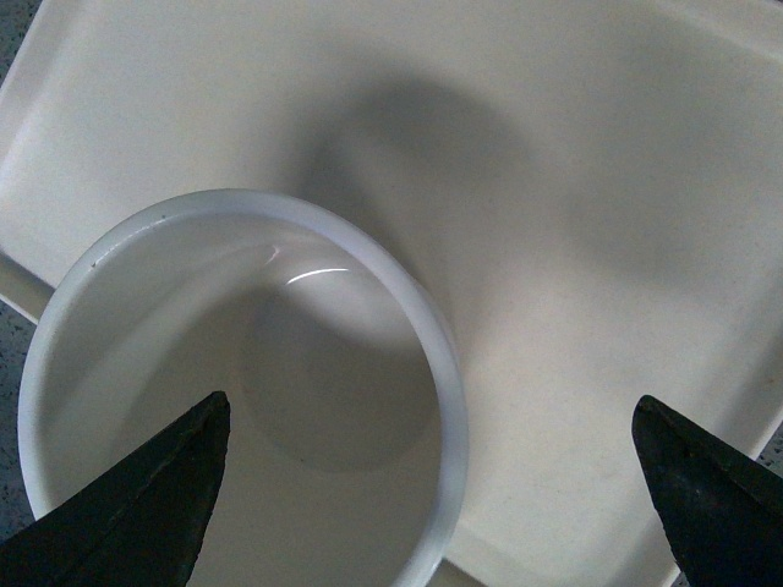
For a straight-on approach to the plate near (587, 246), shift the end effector 5.8 centimetres to the right and 0.3 centimetres up.
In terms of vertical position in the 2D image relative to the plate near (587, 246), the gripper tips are further down.
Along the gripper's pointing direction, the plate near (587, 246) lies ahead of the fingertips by 7.6 centimetres.
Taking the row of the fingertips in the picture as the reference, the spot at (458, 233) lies above it.
